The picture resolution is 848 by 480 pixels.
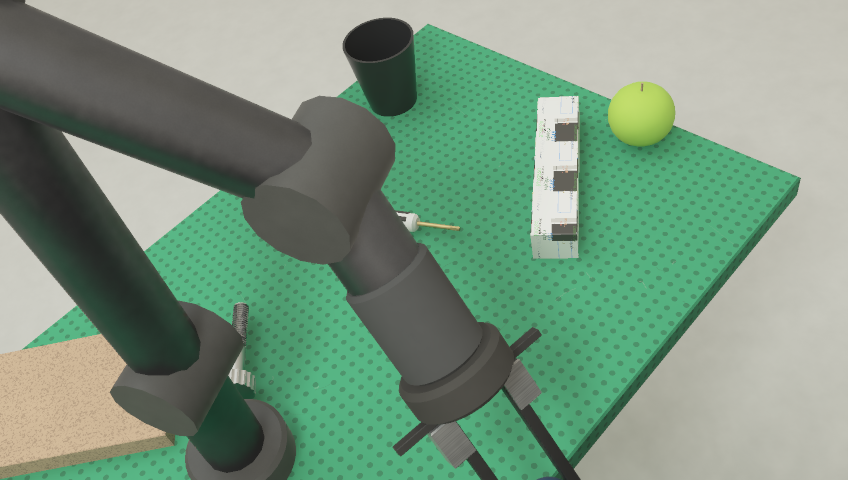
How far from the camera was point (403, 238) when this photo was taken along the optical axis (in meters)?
0.527

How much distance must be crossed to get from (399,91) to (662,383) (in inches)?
34.02

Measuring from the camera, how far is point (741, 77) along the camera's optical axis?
6.788 ft

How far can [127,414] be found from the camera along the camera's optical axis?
0.797 meters

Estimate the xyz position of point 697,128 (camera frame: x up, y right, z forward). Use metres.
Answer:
(0.260, 0.637, 1.985)

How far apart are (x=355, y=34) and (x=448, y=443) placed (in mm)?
593

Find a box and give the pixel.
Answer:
(556, 179)

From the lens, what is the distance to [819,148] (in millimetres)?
1882

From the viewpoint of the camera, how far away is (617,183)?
90.6 centimetres

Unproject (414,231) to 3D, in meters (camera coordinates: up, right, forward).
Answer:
(0.009, -0.010, 0.905)

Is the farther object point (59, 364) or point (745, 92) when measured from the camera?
point (745, 92)

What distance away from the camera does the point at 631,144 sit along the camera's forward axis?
0.918 meters

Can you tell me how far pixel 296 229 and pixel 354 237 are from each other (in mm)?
35

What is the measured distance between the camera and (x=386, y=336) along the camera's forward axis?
534 mm

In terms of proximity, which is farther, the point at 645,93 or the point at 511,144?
the point at 511,144

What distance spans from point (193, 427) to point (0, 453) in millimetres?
289

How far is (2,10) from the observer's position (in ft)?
1.347
